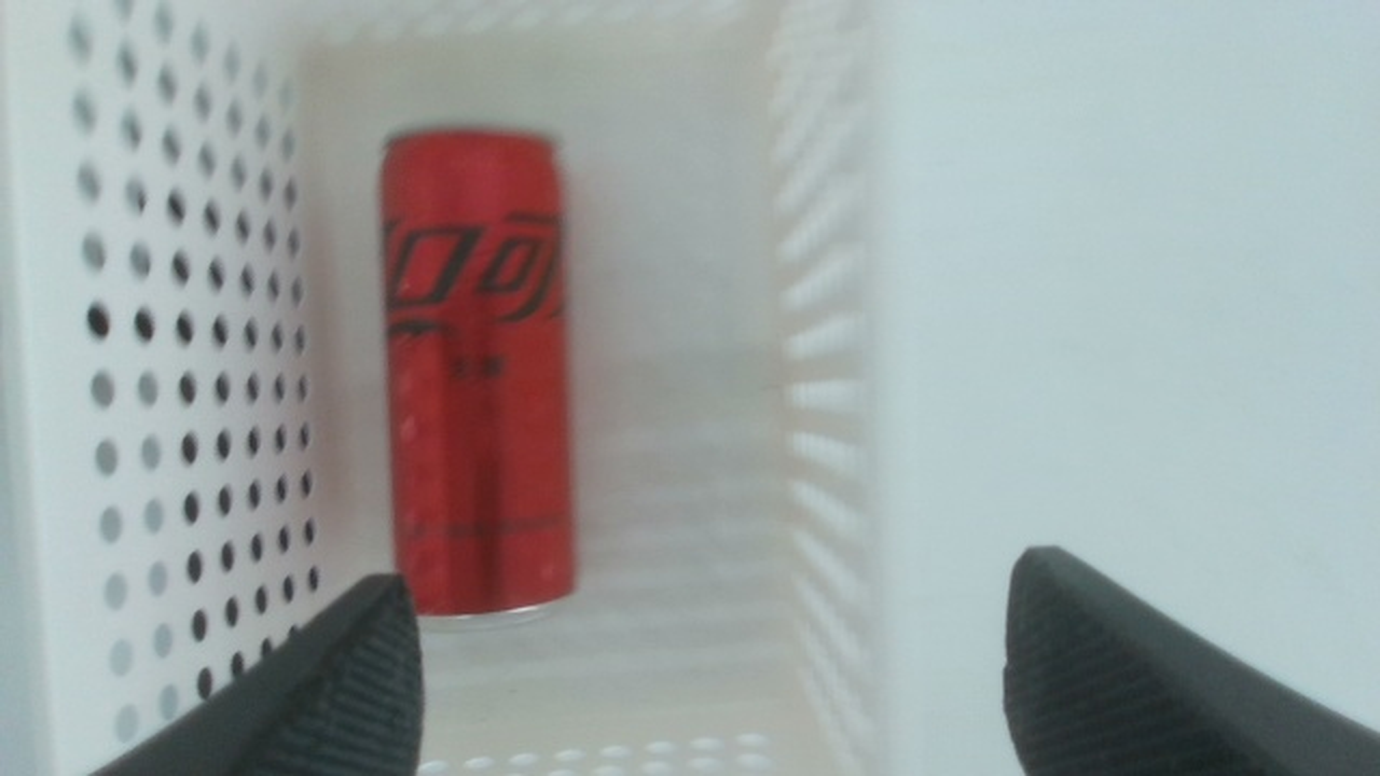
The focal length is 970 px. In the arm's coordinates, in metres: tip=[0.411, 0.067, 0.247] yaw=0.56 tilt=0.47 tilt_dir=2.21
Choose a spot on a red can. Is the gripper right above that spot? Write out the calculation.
Red can: pixel (477, 367)
Spot straight below the gripper: (739, 530)
Error right in the image ≈ -0.067 m
Error up in the image ≈ 0.049 m
Image right, in the arm's axes = (cos(yaw), sin(yaw)) = (cos(0.56), sin(0.56)) = (0.847, 0.531)
Image up, in the arm's axes = (-sin(yaw), cos(yaw)) = (-0.531, 0.847)
Move = error right · image right + error up · image up = -0.067 · (0.847, 0.531) + 0.049 · (-0.531, 0.847) = (-0.083, 0.006) m
New position = tip + move = (0.411, 0.067) + (-0.083, 0.006) = (0.328, 0.073) m
Distance to move = √((-0.083)² + 0.006²) = 0.083 m
Lined up (within 0.02 m)? 0.083 ≥ 0.02, so no
